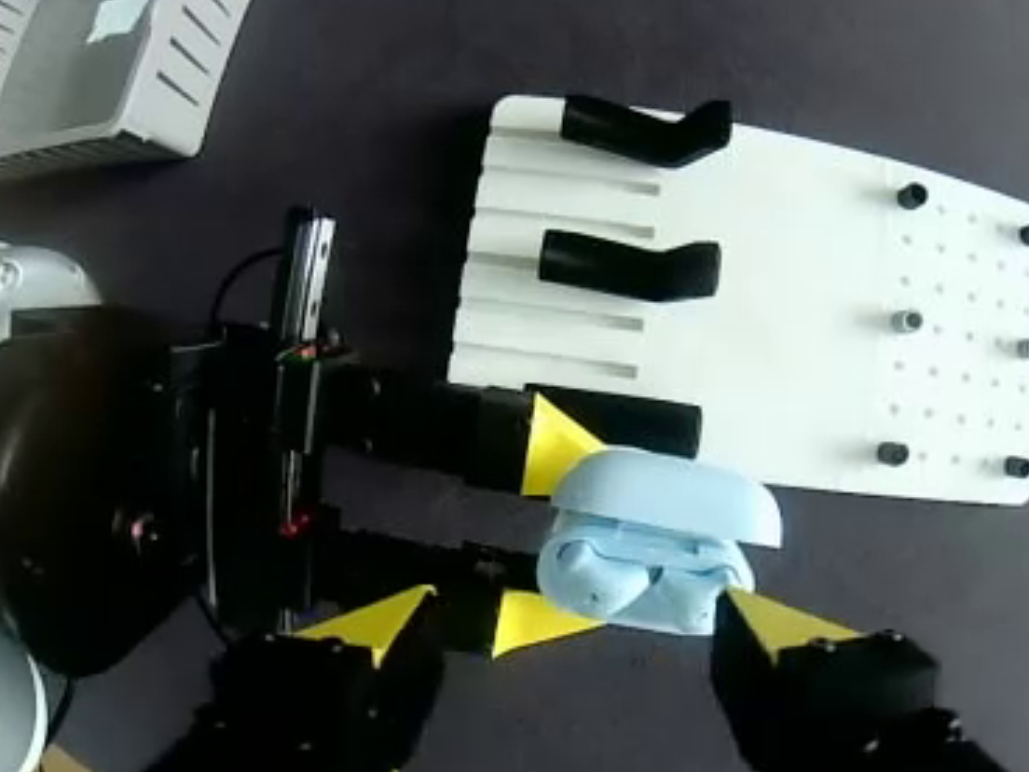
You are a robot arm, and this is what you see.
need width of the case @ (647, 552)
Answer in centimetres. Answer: 4.6
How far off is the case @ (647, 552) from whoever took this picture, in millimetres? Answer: 125
